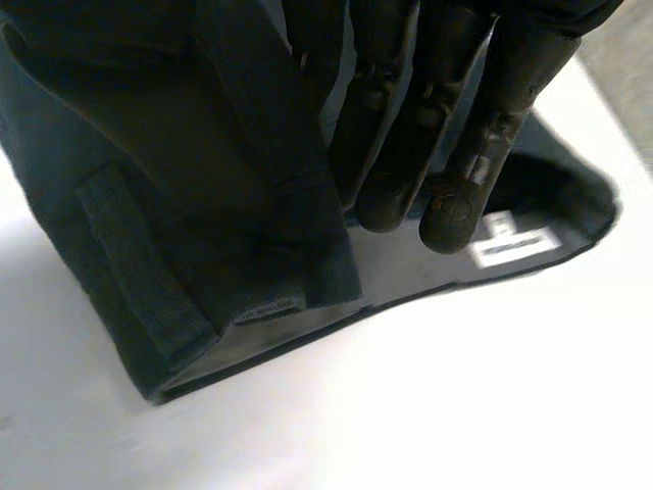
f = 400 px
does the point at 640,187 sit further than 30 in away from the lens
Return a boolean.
false
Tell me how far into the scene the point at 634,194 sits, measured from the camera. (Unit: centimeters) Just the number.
52.8
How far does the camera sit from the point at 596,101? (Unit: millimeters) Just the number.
595
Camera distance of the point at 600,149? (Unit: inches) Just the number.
21.0
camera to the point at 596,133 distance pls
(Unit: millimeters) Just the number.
552
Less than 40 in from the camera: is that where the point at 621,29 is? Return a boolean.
true
